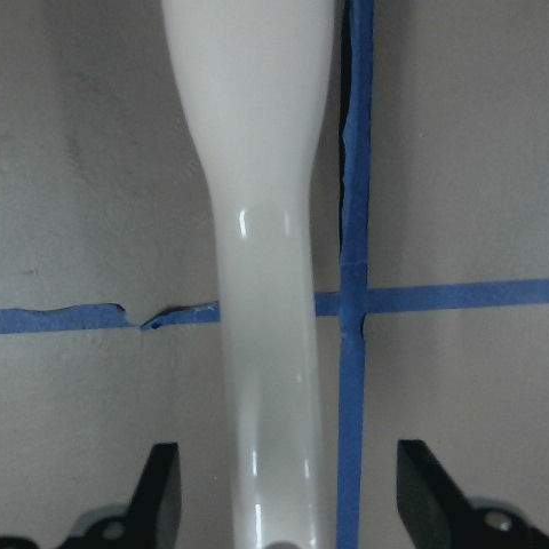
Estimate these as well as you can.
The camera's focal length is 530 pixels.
(1) To reach the brush handle at pixel (251, 60), how far do I go left or right, up or down, forward or back?
Solution: Left: 0 inches, up: 4 inches and back: 1 inch
